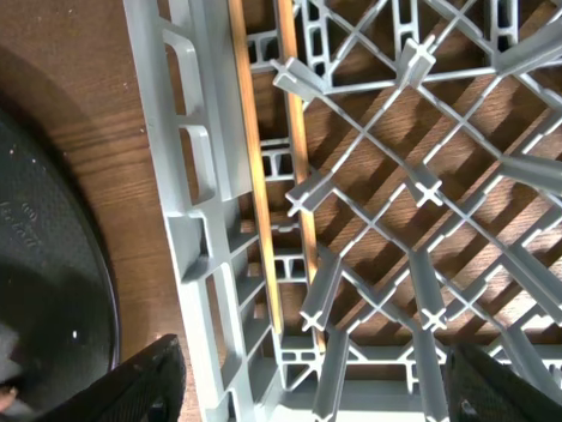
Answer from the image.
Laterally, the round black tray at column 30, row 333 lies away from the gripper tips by 23 cm left.
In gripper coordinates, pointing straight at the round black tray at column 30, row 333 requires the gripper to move down.
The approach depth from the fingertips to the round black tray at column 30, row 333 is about 18 cm.
